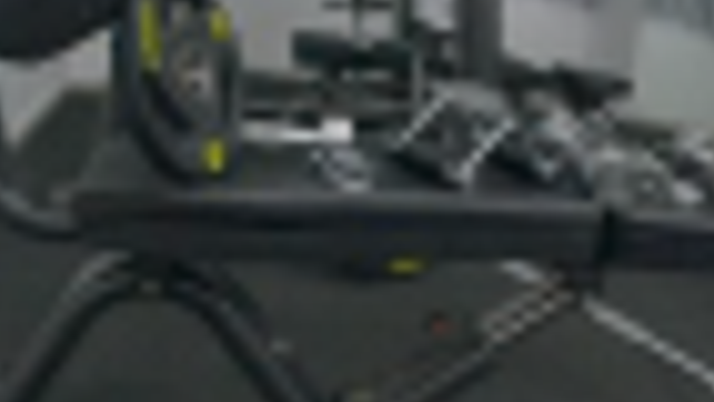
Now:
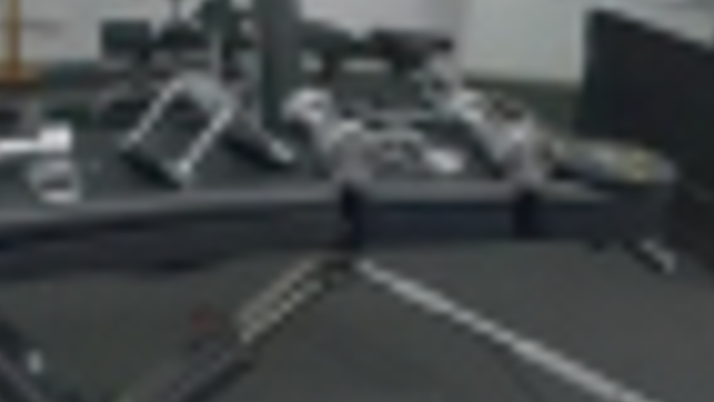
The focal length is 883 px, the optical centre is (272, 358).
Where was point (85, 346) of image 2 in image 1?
[284, 344]
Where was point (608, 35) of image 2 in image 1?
out of view
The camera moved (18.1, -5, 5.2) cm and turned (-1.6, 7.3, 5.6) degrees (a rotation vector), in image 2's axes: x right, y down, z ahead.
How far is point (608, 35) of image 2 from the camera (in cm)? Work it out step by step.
Match in image 1: out of view, so can't triangulate
Estimated depth: about 307.8 cm
